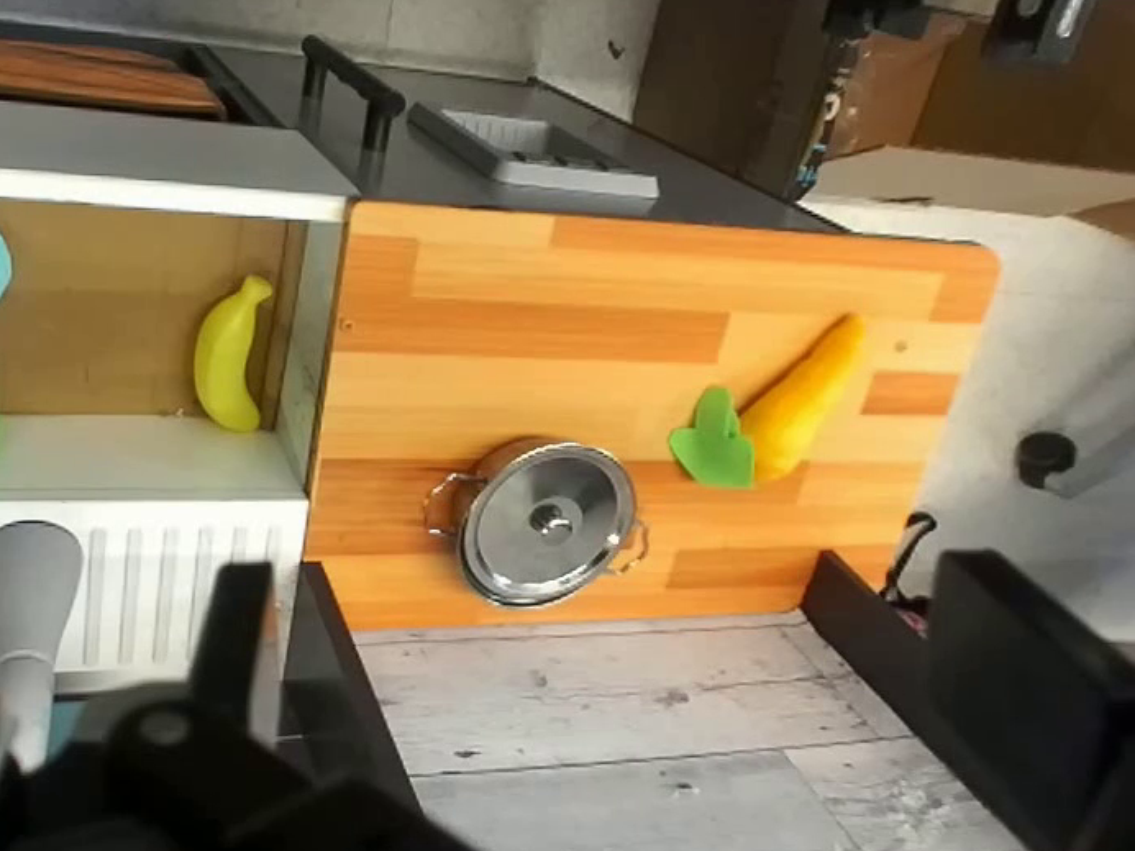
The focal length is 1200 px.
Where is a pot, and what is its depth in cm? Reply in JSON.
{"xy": [545, 522], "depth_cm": 67.7}
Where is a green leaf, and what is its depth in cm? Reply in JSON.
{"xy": [712, 453], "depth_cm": 71.8}
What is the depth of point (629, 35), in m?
1.205
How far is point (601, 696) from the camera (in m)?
0.714
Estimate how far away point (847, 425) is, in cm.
75.1
